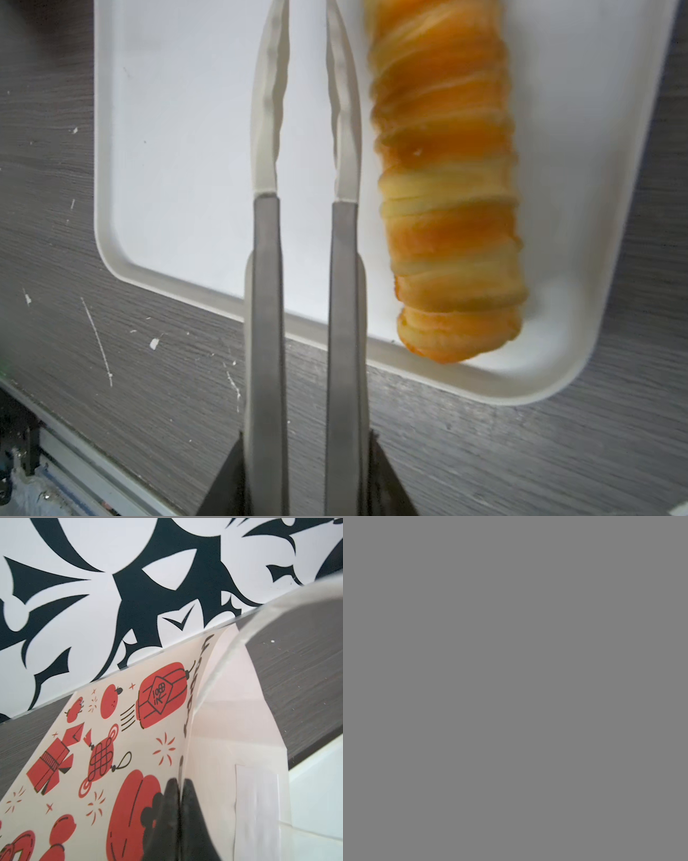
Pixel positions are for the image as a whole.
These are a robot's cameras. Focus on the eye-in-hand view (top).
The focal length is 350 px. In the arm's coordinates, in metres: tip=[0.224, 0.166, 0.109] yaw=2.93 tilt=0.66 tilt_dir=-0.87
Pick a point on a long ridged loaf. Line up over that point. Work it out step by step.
Long ridged loaf: pixel (443, 152)
Where the gripper would land: (401, 350)
Gap right in the image: about 0.022 m
Gap up in the image: about 0.082 m
Image right, in the arm's axes = (cos(yaw), sin(yaw)) = (cos(2.93), sin(2.93)) = (-0.978, 0.210)
Image up, in the arm's axes = (-sin(yaw), cos(yaw)) = (-0.210, -0.978)
Move = gap right * image right + gap up * image up = 0.022 * (-0.978, 0.210) + 0.082 * (-0.210, -0.978) = (-0.039, -0.076) m
Target = tip + move = (0.224, 0.166) + (-0.039, -0.076) = (0.185, 0.090) m
Length of the move = sqrt((-0.039)^2 + (-0.076)^2) = 0.085 m
Lined up before moving (within 0.02 m)? 0.085 >= 0.02, so no
